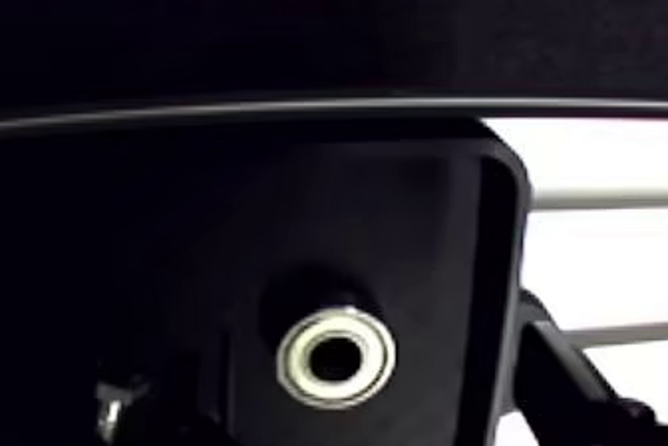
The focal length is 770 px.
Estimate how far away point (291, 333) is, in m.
0.215
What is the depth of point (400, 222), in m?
0.205
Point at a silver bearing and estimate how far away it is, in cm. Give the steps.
Position in the image: (334, 349)
Edges: (277, 358), (394, 358)
Size in the image = 394 − 277 = 117 px
Real size ≈ 3.4 cm
Distance = focal length × real size ÷ size in the image = 770 × 3.4 ÷ 117 = 22.4 cm
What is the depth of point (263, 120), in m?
0.198
